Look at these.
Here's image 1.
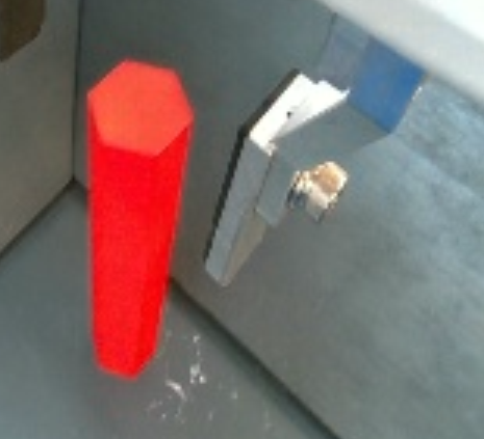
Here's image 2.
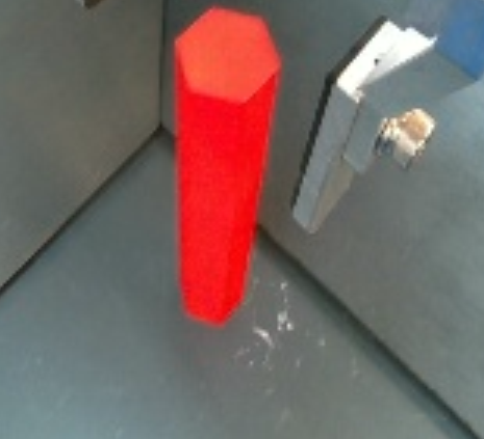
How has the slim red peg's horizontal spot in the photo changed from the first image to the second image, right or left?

Right

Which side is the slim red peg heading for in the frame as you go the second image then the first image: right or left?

Left

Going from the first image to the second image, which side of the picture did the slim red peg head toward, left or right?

Right

